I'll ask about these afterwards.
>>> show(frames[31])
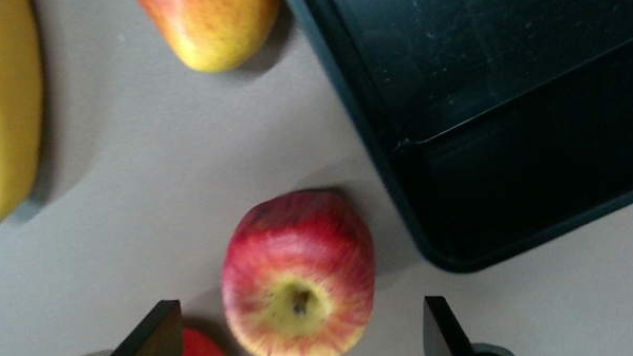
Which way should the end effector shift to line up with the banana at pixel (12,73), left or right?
Left, I think.

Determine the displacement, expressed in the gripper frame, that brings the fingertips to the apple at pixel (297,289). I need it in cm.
About 0.3 cm left, 0.8 cm up and 0.2 cm back.

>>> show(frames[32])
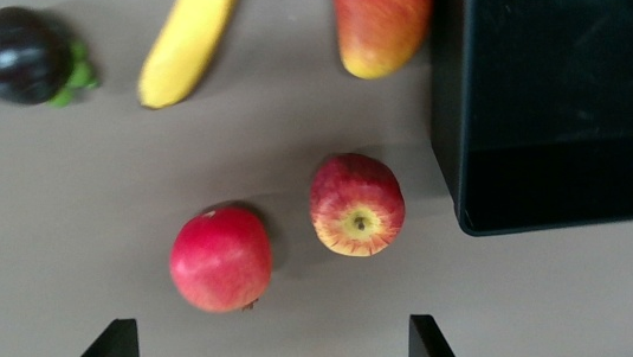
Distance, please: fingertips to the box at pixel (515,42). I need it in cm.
Around 27.0 cm to the box at pixel (515,42).

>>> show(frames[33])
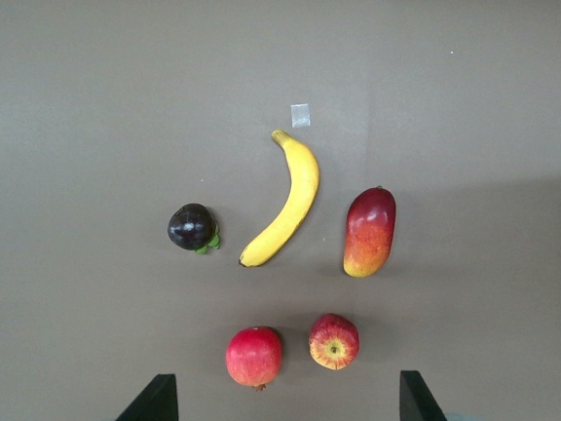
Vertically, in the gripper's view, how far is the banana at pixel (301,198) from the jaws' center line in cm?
Offset is 8.5 cm up.

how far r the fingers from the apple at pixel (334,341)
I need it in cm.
It measures 33.9 cm.

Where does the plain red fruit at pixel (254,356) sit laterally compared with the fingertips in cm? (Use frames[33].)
Just about 7.0 cm left.

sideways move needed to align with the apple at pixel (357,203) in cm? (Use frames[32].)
Around 4.5 cm right.

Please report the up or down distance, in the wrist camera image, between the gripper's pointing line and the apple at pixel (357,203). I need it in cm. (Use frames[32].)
You need 1.6 cm up.

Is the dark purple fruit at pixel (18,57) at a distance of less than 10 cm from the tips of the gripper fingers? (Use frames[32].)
No.

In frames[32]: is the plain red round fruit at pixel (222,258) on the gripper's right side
No.

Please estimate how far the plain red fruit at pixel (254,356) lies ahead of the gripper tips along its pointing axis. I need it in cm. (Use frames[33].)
About 32.5 cm along the axis.

